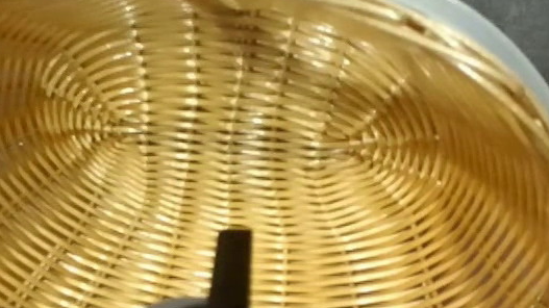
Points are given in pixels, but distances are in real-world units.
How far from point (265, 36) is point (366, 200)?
0.07 meters

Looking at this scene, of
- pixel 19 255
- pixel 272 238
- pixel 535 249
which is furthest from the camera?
pixel 272 238

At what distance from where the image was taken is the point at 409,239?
277mm

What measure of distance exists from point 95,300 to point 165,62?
0.09 metres

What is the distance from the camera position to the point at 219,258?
0.14 m

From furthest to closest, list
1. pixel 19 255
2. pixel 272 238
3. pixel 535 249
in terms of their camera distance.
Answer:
pixel 272 238 → pixel 19 255 → pixel 535 249

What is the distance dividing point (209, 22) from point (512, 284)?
5.39 inches

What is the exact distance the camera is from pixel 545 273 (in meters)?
0.23

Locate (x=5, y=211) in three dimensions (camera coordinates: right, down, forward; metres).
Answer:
(-0.093, 0.020, 0.265)

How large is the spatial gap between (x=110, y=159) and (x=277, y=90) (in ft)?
0.23

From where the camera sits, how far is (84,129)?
0.949 ft

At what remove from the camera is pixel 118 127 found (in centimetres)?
29.3

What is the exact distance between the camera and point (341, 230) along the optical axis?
0.29 meters

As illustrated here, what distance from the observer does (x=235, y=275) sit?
138 millimetres

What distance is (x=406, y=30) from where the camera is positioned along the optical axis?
19.4 cm

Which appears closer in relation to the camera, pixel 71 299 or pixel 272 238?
pixel 71 299

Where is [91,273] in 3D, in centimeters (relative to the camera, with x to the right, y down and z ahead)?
(-6.6, 4.3, 27.3)

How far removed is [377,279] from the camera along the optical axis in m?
0.27

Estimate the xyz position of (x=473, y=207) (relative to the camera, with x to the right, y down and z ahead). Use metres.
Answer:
(0.069, 0.019, 0.262)

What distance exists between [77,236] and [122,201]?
0.02m

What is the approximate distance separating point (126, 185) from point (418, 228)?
0.365 ft

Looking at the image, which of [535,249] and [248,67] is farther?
[248,67]
